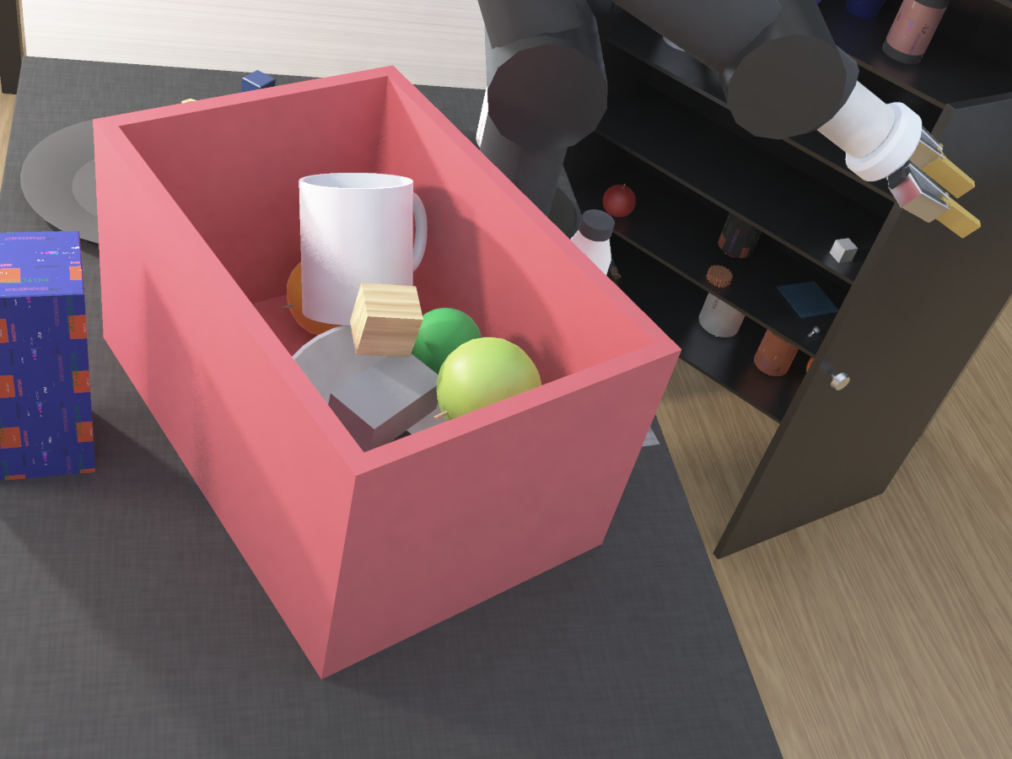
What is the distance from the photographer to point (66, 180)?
115.7 centimetres

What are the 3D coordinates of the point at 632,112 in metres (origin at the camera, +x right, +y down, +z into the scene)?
(0.236, -0.500, 2.239)

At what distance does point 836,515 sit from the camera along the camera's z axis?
82.26 inches

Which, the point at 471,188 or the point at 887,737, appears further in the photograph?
the point at 887,737

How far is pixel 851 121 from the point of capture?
1157mm

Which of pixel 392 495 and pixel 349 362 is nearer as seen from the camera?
pixel 392 495

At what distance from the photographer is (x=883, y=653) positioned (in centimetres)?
189.4

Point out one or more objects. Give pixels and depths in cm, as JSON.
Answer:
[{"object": "mug", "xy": [356, 239], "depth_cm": 91.0}]

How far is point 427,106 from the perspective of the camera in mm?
980

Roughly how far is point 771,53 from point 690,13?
3.32 inches

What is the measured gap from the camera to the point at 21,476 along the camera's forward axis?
0.905 m

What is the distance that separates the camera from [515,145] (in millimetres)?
1131

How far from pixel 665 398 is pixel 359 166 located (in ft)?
4.132

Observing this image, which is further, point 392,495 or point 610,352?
point 610,352

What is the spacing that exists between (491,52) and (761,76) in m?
0.249

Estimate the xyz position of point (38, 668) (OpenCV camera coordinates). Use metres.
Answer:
(-0.314, 0.194, 0.802)

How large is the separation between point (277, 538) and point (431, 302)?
305 mm

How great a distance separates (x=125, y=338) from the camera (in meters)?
0.977
